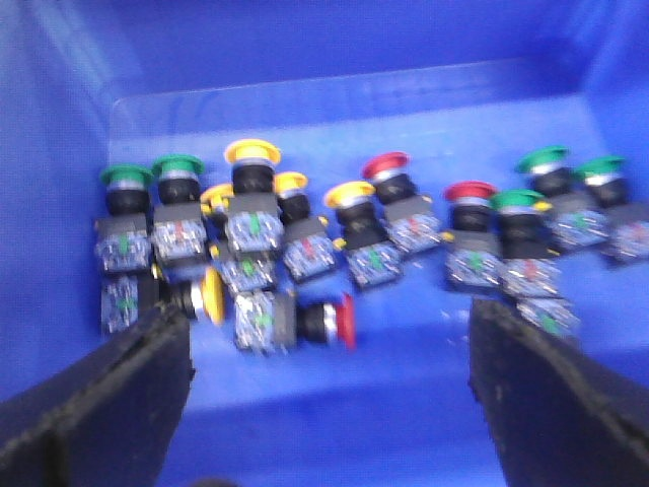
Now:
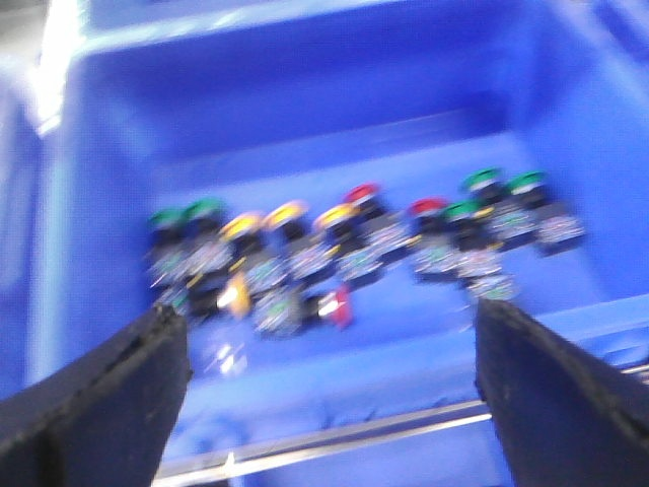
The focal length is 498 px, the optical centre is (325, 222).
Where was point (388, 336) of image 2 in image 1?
[404, 359]
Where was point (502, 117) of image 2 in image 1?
[574, 76]
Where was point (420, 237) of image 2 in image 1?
[457, 234]
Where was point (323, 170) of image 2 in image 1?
[336, 126]
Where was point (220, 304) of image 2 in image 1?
[189, 304]
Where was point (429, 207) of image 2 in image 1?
[472, 193]
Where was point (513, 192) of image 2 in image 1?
[585, 182]
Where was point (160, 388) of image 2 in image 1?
on the gripper
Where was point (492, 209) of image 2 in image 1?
[555, 203]
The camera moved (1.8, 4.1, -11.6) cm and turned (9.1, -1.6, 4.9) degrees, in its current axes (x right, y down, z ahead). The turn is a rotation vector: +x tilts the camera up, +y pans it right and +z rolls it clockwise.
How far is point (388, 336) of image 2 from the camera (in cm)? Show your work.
In image 1: (404, 359)
Lens distortion: small
With the camera's turn undone = (404, 359) rotated by (-9.1, 1.6, -4.9) degrees = (439, 441)
Shift in y = 441 − 336 = 105 px
Pixels from centre = 441 − 222 = 219 px
Depth = (focal length × move down − pixels from centre × move ahead) ÷ shift = (498 × 4.1 − 219 × (-11.6)) ÷ 105 = (2041.8 − (-2540.4)) ÷ 105 = 4582.2 ÷ 105 = 43.6 cm
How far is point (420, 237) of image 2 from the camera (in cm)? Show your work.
In image 1: (457, 234)
Lens distortion: small
With the camera's turn undone = (457, 234) rotated by (-9.1, 1.6, -4.9) degrees = (478, 302)
Shift in y = 302 − 237 = 65 px
Pixels from centre = 302 − 222 = 80 px
Depth = (focal length × move down − pixels from centre × move ahead) ÷ shift = (498 × 4.1 − 80 × (-11.6)) ÷ 65 = (2041.8 − (-928)) ÷ 65 = 2969.8 ÷ 65 = 45.7 cm
